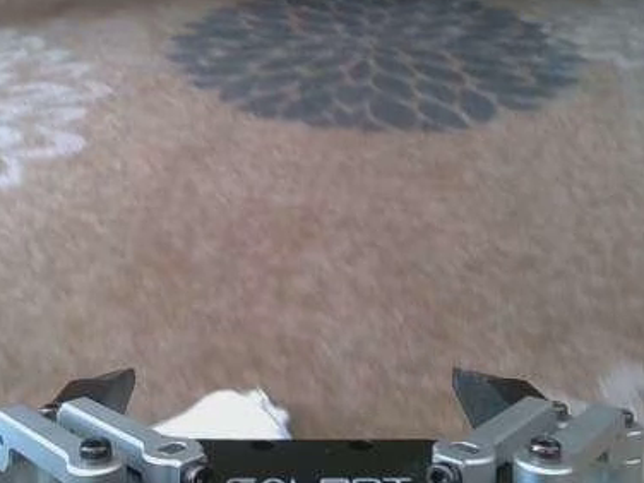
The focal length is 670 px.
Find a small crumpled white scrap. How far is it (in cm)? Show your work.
Location: (223, 411)
Edges: (178, 413), (288, 413)
Apparent span = 288 − 178 = 110 px
True span ≈ 4.2 cm
Distance from the camera = focal length × true span ÷ apparent span = 670 × 4.2 ÷ 110 = 25.6 cm
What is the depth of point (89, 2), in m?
0.76
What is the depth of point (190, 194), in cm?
42.1
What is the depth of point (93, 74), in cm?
58.6
